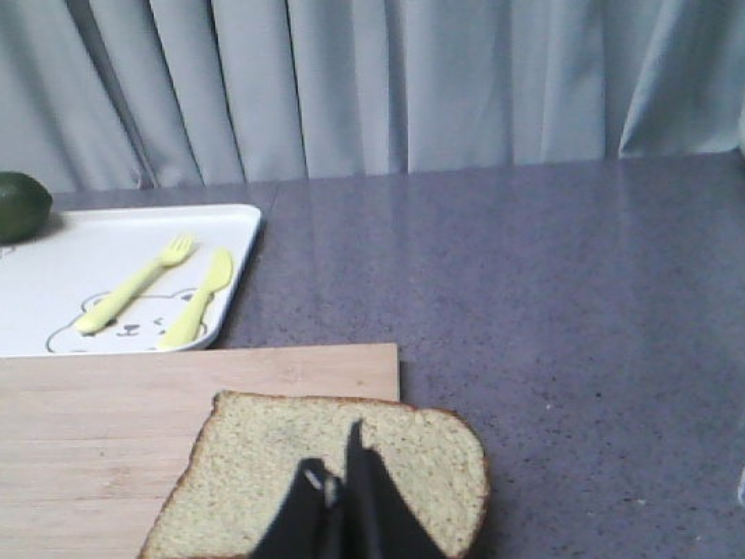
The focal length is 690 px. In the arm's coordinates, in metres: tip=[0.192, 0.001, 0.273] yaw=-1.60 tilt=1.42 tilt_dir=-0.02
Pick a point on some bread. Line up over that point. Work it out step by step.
Bread: at (253, 440)
Going straight down, the gripper lands: below the image
Offset right in the image ≈ -0.054 m
Offset up in the image ≈ 0.182 m
Image right, in the arm's axes = (cos(yaw), sin(yaw)) = (cos(-1.60), sin(-1.60)) = (-0.029, -1.000)
Image up, in the arm's axes = (-sin(yaw), cos(yaw)) = (1.000, -0.029)
Move = offset right * image right + offset up * image up = -0.054 * (-0.029, -1.000) + 0.182 * (1.000, -0.029) = (0.184, 0.049) m
Goal = tip + move = (0.192, 0.001) + (0.184, 0.049) = (0.376, 0.050) m
Distance to move = sqrt(0.184^2 + 0.049^2) = 0.190 m
Lined up already (within 0.02 m)? 0.190 >= 0.02, so no
